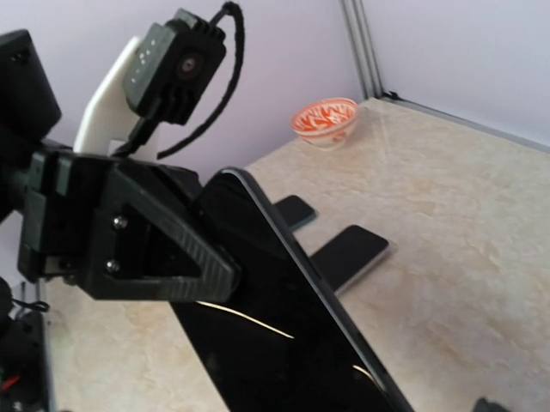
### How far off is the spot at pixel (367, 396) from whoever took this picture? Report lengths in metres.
0.138

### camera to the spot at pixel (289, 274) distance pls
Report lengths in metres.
0.157

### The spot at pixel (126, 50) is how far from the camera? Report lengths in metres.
0.199

